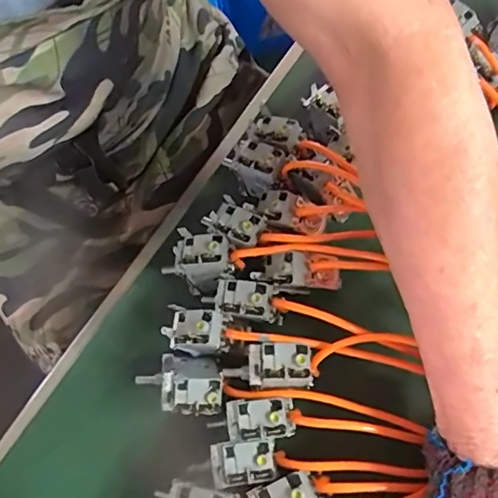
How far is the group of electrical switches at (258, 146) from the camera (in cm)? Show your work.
Opposite edges: (296, 120), (243, 195)
Real size ≈ 6.9 cm
Size in pixels = √((296 − 243)² + (195 − 120)²) = 92 px
Focal length ≈ 510 px
Depth = focal length × real size ÷ size in pixels = 510 × 6.9 ÷ 92 = 38.2 cm
